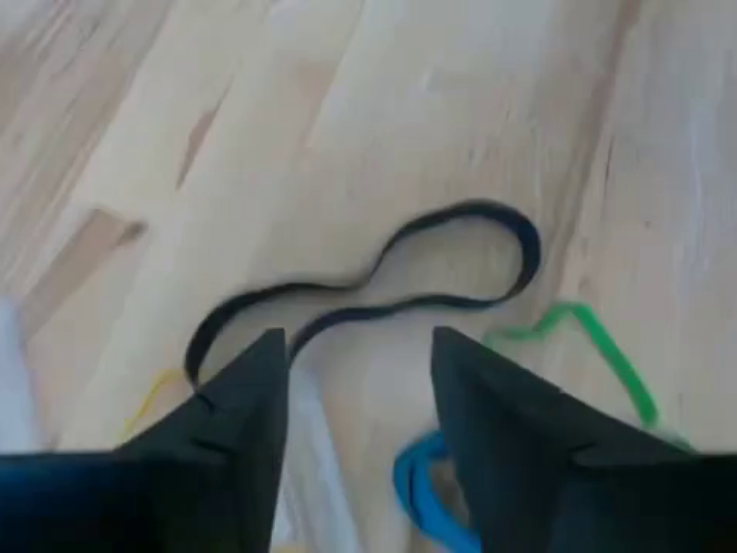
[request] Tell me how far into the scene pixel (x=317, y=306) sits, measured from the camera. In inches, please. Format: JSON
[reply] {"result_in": 8.0}
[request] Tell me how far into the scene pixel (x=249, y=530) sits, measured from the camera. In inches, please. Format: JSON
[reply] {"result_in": 2.7}
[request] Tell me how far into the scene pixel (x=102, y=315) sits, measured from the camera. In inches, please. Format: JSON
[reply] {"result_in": 7.6}
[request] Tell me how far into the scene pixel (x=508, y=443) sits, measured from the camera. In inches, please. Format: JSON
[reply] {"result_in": 3.0}
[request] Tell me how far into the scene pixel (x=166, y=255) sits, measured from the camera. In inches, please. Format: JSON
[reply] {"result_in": 8.0}
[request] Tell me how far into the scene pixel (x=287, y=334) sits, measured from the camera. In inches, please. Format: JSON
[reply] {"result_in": 7.8}
